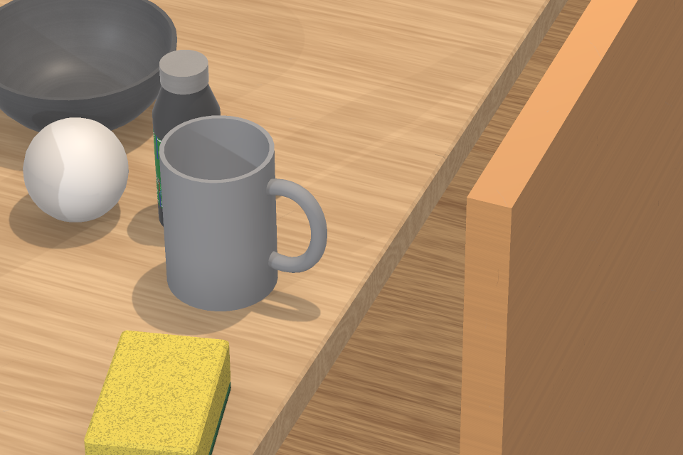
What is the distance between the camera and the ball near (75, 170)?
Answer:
1.63 m
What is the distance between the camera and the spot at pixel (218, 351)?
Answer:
1.52 m
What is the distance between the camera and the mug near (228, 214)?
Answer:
1.56 m
